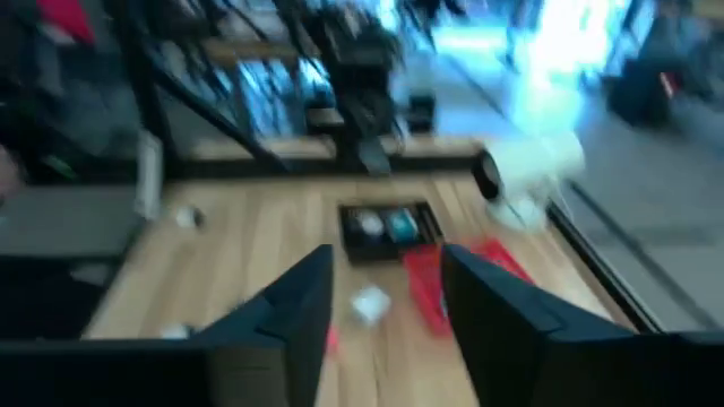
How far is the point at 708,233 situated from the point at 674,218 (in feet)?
0.501

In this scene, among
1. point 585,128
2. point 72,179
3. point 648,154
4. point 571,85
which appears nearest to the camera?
point 72,179

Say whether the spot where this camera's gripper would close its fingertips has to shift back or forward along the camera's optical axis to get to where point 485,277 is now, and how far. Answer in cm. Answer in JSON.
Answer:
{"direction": "back", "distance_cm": 2.8}

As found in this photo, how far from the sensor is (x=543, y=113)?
3080 millimetres

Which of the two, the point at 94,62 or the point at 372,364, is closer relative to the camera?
the point at 372,364

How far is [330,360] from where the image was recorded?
0.448 meters

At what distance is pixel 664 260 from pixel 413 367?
192.6 centimetres

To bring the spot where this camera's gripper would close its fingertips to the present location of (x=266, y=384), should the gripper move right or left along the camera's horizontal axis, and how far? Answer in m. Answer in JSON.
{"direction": "left", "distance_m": 0.023}

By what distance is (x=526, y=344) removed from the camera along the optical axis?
0.064m

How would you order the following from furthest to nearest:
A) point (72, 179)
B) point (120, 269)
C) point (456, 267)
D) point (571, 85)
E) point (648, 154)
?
point (571, 85) > point (648, 154) > point (72, 179) > point (120, 269) > point (456, 267)

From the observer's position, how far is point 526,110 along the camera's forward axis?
309.7 cm

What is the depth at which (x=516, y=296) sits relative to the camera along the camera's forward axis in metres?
0.071

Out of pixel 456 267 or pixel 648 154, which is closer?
pixel 456 267

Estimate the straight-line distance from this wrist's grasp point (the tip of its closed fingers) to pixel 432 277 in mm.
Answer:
447

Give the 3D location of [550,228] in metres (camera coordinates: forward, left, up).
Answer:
(0.657, -0.341, -0.052)

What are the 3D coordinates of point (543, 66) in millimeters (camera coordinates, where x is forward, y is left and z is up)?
(3776, -1895, 1382)

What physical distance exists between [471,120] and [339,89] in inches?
97.99

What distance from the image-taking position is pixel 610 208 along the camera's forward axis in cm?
207.1

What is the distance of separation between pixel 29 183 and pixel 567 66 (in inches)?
167.88

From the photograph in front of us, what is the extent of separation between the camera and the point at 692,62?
2.696 m

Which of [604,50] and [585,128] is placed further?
[604,50]

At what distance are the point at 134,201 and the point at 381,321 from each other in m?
0.527

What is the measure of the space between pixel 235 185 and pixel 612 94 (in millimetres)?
3463

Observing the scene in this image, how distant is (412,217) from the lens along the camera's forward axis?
2.044 ft

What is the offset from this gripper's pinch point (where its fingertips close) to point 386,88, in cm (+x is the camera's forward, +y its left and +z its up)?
(40.3, -2.6, 17.3)

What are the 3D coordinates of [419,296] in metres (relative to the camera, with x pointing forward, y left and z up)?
(0.501, -0.081, -0.131)

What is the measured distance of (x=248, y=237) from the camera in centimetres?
62.1
